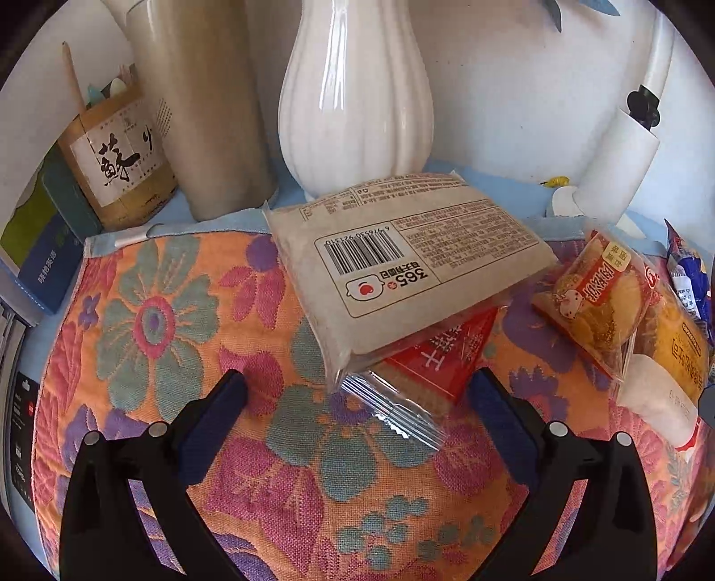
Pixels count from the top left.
The z-distance from the camera to the spot at pixel (454, 387) is ten centimetres.
From where the picture was taken, the spot at pixel (218, 115) is about eleven centimetres away.
Along the camera's viewing axis, the spot at pixel (285, 310) is twelve centimetres out.
